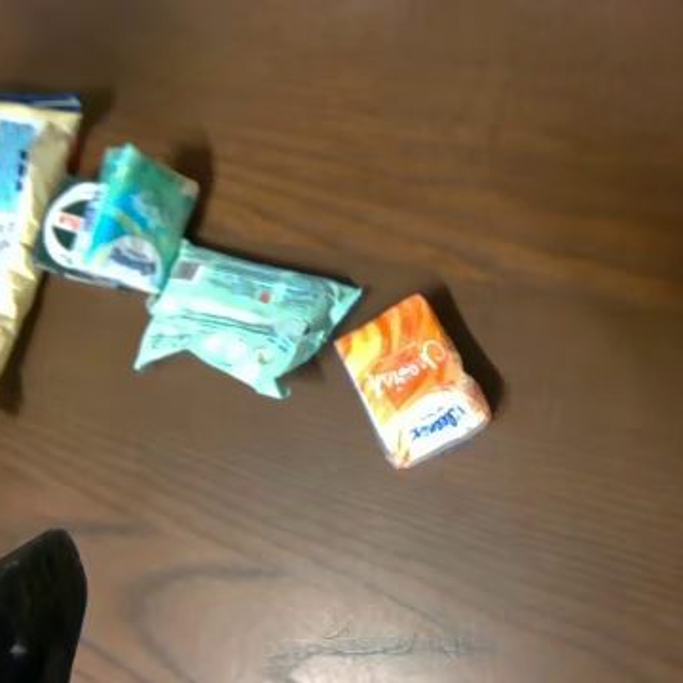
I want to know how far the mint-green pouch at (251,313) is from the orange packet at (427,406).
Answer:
That's roughly 10.9 centimeters.
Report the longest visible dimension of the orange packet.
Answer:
It's about 7.3 centimeters long.
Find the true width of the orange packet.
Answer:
5.2 centimeters wide.
